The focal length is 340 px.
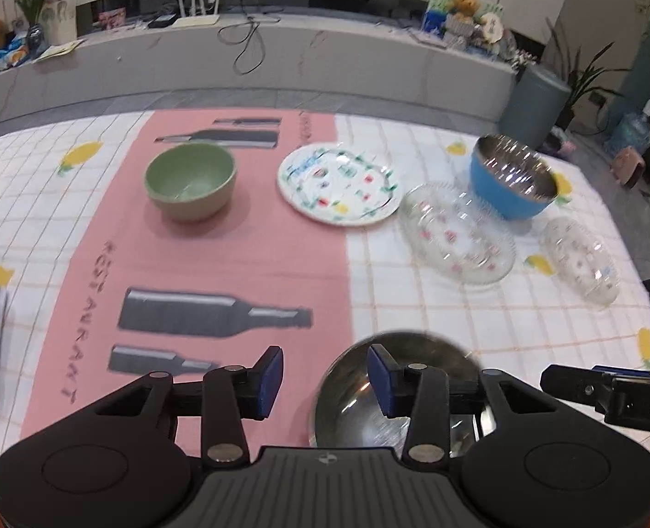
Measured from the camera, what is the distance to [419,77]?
1340mm

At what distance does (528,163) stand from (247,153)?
1.267 ft

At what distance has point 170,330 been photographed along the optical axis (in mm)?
269

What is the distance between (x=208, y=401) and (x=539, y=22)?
210.5 cm

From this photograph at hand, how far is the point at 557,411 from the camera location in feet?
0.212

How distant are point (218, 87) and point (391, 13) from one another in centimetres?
91.4

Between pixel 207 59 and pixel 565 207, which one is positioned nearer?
pixel 565 207

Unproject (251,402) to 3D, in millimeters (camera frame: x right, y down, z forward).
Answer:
(-21, 39, 91)

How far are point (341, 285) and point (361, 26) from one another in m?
1.457

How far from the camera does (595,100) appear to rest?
5.130ft

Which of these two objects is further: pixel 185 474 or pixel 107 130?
pixel 107 130

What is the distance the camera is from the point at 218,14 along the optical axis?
1.183 meters

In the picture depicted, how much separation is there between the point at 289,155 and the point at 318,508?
0.405 m

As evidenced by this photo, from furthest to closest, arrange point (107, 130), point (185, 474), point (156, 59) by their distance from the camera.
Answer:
1. point (156, 59)
2. point (107, 130)
3. point (185, 474)

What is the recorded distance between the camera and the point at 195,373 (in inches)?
9.89

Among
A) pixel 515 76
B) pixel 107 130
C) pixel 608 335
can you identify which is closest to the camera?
pixel 608 335

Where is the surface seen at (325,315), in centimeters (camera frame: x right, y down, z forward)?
(0.0, 4.5, 29.8)

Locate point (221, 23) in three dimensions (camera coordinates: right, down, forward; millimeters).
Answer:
(-424, -989, 1110)

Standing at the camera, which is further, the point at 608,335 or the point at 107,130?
the point at 107,130

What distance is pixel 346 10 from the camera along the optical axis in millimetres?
1330

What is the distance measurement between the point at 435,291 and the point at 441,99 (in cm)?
142.9

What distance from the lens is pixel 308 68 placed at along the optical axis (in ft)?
4.264

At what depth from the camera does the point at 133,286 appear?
0.943 ft
